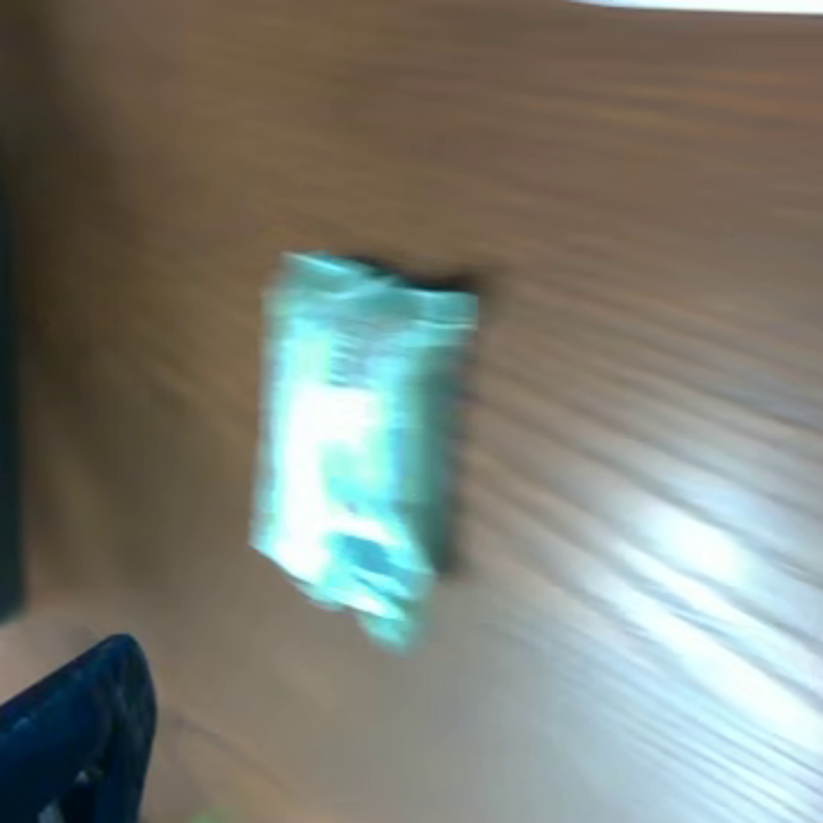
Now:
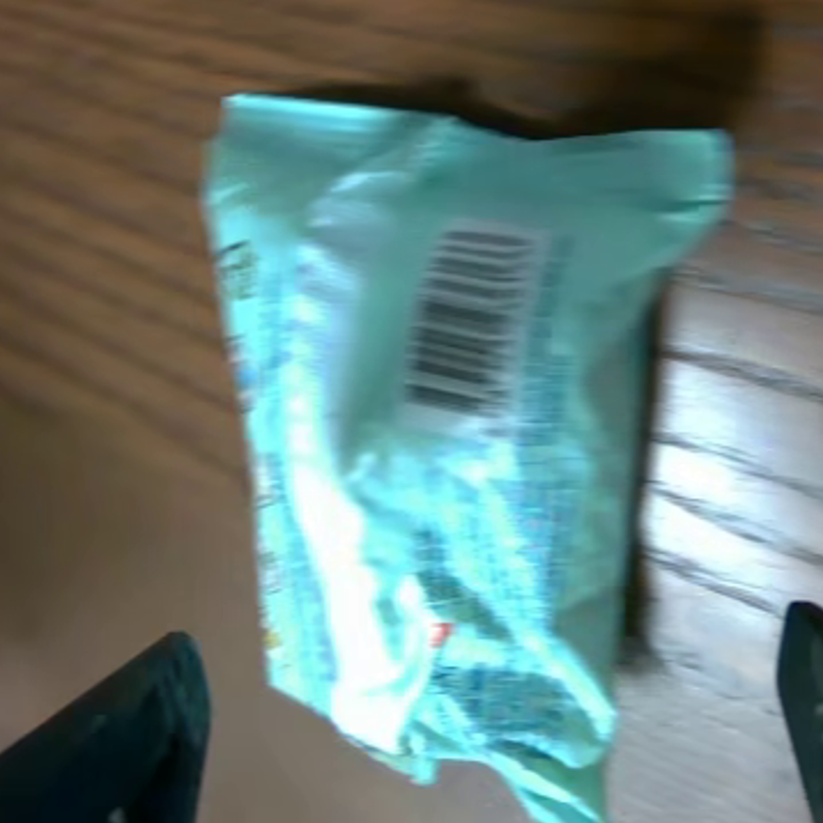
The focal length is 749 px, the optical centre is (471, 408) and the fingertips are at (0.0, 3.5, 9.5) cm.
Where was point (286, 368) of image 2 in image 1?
[291, 371]
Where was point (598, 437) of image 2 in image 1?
[409, 413]
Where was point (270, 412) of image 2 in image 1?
[277, 392]
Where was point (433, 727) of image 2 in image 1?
[334, 570]
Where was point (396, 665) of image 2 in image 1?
[318, 530]
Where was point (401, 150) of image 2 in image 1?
[355, 287]
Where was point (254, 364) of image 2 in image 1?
[280, 370]
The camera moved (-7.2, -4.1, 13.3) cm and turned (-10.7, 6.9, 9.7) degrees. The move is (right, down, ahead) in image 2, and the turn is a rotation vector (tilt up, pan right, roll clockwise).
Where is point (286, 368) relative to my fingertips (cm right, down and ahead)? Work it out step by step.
Match in image 1: (291, 371)
Lens distortion: small
With the camera's turn undone = (291, 371) rotated by (10.7, -6.9, -9.7) degrees = (171, 265)
Parallax in x = 171 − 286 = -115 px
Pixels from centre = 171 − 471 = -300 px
Depth = (focal length × move right − pixels from centre × move ahead) ÷ parallax = (749 × (-7.2) − (-300) × 13.3) ÷ (-115) = (-5392.8 − (-3990)) ÷ (-115) = -1402.8 ÷ (-115) = 12.2 cm
Right of the camera = (x − centre x) × depth ÷ focal length = (286 − 471) × 12.2 ÷ 749 = -3.0 cm
Down from the camera = (y − centre y) × depth ÷ focal length = (368 − 408) × 12.2 ÷ 749 = -0.7 cm
From the fingertips = (right, down, depth) − fingertips = (-3.0, -0.7, 12.2) − (0.0, 3.5, 9.5) = (-3.0, -4.2, 2.7) cm
Would closing now pinch that exact spot? no
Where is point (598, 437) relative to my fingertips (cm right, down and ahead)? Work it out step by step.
Match in image 1: (409, 413)
Lens distortion: small
With the camera's turn undone = (409, 413) rotated by (10.7, -6.9, -9.7) degrees = (305, 290)
Parallax in x = 305 − 598 = -293 px
Pixels from centre = 305 − 471 = -166 px
Depth = (focal length × move right − pixels from centre × move ahead) ÷ parallax = (749 × (-7.2) − (-166) × 13.3) ÷ (-293) = (-5392.8 − (-2207.8)) ÷ (-293) = -3185 ÷ (-293) = 10.9 cm
Right of the camera = (x − centre x) × depth ÷ focal length = (598 − 471) × 10.9 ÷ 749 = 1.8 cm
Down from the camera = (y − centre y) × depth ÷ focal length = (437 − 408) × 10.9 ÷ 749 = 0.4 cm
From the fingertips = (right, down, depth) − fingertips = (1.8, 0.4, 10.9) − (0.0, 3.5, 9.5) = (1.8, -3.1, 1.4) cm
Would closing now pinch that exact spot? no
